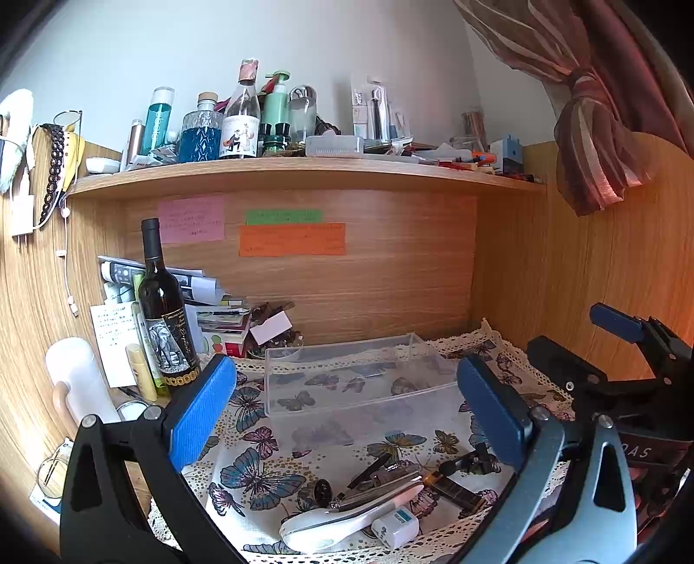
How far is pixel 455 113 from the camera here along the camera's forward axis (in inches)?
20.48

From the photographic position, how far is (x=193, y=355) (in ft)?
1.122

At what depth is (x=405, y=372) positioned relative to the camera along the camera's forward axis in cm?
46.0

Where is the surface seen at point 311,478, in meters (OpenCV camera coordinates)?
(-0.040, 0.222, 0.238)

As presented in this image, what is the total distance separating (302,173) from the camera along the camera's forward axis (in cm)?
30.4

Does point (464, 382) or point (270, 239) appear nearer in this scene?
point (464, 382)

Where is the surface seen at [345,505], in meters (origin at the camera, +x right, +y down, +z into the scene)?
(-0.001, 0.218, 0.190)

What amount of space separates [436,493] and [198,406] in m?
0.272

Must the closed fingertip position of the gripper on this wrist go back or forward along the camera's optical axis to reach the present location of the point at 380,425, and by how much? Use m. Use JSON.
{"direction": "forward", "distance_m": 0.165}

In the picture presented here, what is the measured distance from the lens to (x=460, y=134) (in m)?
0.535

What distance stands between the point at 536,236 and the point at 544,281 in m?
0.082

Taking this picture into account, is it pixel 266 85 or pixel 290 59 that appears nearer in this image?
pixel 266 85

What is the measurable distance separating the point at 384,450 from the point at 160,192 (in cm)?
53.3

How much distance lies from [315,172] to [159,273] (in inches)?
9.81

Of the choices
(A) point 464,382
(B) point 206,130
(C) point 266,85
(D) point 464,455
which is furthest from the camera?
(C) point 266,85

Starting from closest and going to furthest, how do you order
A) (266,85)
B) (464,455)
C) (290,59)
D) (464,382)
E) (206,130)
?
(464,382)
(464,455)
(206,130)
(266,85)
(290,59)

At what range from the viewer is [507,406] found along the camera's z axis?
0.066m

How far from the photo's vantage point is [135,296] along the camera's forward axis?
34.1 centimetres

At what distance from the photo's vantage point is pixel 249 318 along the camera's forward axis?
0.451m

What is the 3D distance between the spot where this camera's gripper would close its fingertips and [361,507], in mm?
183

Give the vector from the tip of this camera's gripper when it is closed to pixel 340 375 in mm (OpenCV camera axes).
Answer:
(-12, 133, 320)

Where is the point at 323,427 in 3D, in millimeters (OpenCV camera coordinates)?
(-27, 169, 273)

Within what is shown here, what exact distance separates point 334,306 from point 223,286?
0.758 feet

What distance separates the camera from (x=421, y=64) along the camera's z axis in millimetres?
474

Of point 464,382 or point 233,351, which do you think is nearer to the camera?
point 464,382

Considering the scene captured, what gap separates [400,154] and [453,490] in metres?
0.397

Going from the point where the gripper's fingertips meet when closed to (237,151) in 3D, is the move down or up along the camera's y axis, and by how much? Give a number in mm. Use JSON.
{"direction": "up", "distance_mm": 192}
